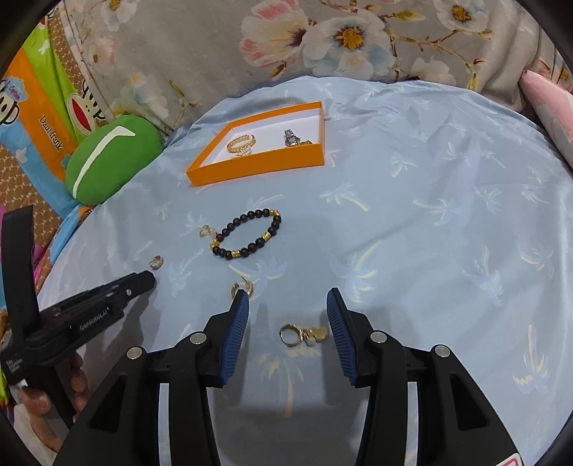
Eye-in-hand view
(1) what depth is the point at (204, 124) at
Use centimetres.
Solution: 51.4 centimetres
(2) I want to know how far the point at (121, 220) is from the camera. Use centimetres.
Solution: 33.1 centimetres
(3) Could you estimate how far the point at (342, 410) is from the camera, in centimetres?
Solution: 9.3 centimetres
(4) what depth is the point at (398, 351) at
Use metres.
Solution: 0.066 metres
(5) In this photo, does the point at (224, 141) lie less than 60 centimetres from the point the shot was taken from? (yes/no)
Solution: yes
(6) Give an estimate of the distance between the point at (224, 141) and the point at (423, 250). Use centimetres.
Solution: 40.7 centimetres
